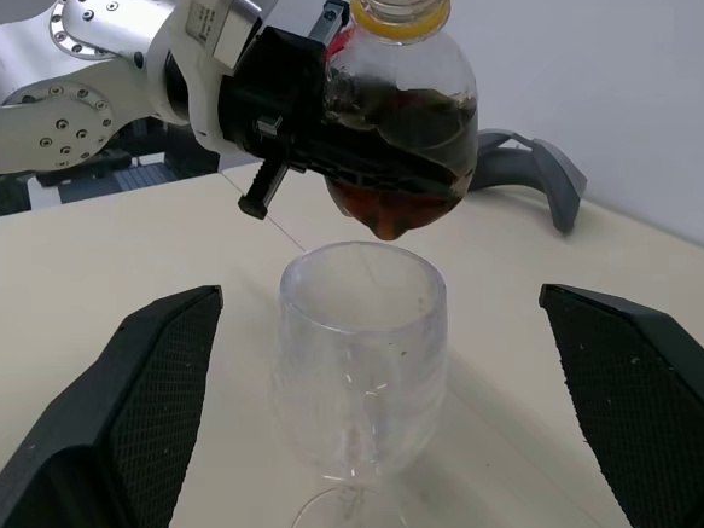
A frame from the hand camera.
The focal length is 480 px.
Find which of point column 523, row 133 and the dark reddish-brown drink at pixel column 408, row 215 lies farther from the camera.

point column 523, row 133

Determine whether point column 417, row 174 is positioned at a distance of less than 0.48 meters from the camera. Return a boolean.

true

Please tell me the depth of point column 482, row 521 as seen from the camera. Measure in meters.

0.287 meters

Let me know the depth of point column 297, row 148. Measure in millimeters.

212 millimeters

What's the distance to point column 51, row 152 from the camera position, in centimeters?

23.8 centimeters

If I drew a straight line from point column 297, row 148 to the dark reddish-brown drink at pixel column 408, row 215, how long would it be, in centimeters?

6.1 centimeters

